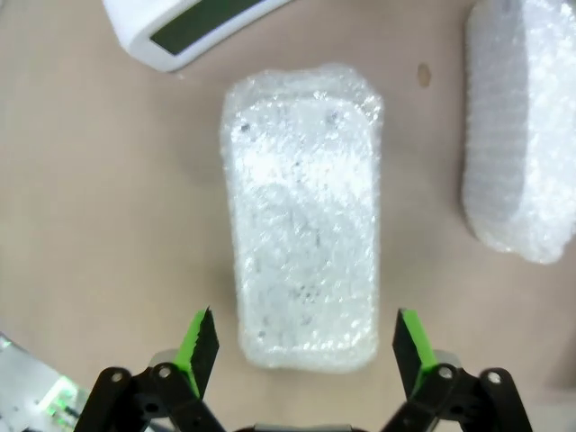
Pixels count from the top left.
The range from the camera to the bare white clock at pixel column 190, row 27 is 154 mm.
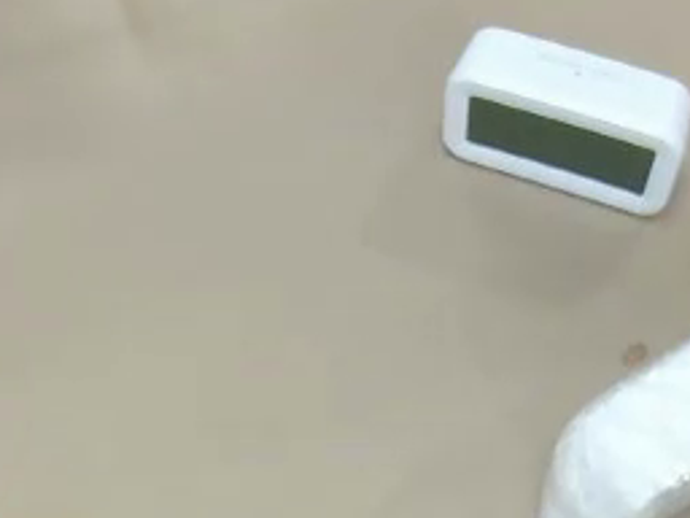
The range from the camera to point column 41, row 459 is 501 mm.
